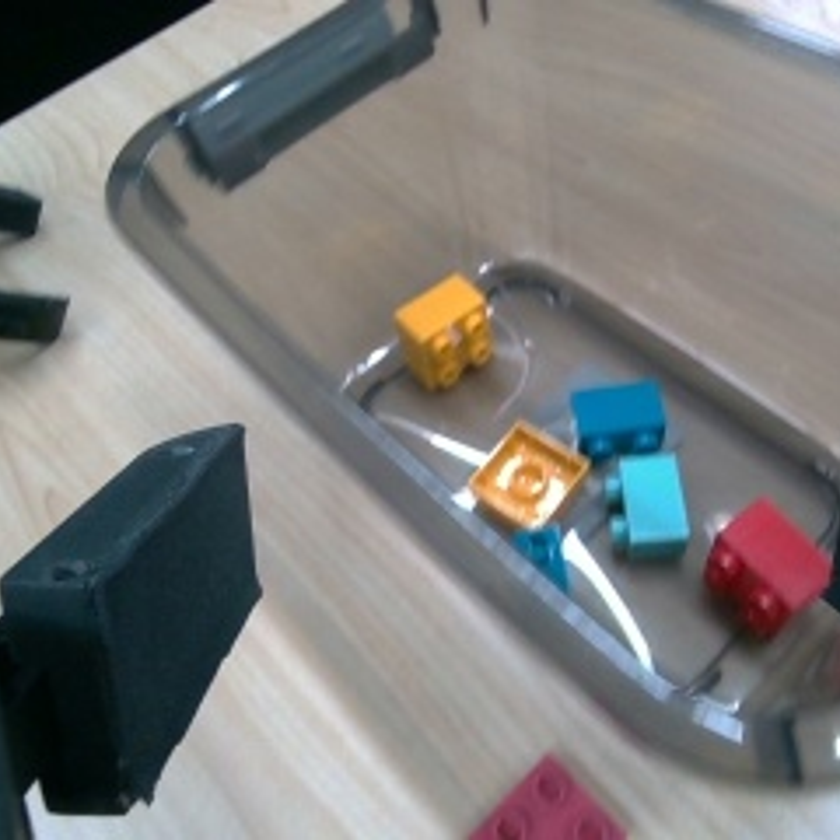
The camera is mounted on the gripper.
width across the blue brick at (621, 411) ... 1.2 inches
estimated depth of the blue brick at (621, 411) ... 10.8 inches
